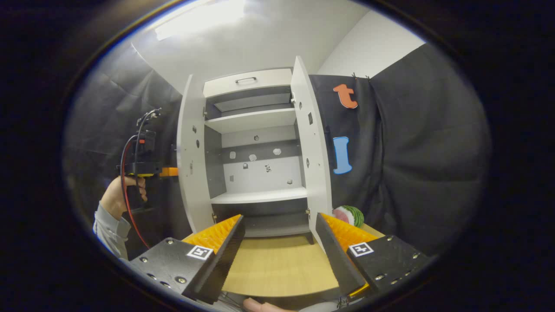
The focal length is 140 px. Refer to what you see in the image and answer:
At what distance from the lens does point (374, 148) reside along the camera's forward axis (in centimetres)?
89.3

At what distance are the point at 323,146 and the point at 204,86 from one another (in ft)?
2.279

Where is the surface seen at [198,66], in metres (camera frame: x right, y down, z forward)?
(-1.162, -1.529, 1.336)

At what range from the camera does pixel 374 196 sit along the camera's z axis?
3.143ft

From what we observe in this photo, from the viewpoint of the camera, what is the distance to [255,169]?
0.844 metres

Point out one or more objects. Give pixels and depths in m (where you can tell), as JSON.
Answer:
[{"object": "white shoe cabinet", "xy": [256, 143], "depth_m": 0.853}, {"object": "watermelon-patterned ball", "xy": [349, 215], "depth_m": 0.695}, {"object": "wooden tabletop", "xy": [277, 268]}, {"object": "top drawer", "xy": [246, 84], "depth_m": 0.589}]

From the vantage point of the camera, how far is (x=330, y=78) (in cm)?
96.8

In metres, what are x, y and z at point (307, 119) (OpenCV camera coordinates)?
(0.096, -0.151, 0.437)

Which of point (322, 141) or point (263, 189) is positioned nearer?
point (322, 141)

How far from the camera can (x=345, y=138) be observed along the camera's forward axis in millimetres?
914

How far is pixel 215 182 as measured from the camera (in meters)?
0.679

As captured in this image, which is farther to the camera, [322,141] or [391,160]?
[391,160]

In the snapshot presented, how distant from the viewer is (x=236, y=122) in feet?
2.247

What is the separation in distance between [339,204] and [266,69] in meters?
1.137

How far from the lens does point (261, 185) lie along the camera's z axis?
0.836m

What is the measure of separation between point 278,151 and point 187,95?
0.616m

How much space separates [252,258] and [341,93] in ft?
4.497
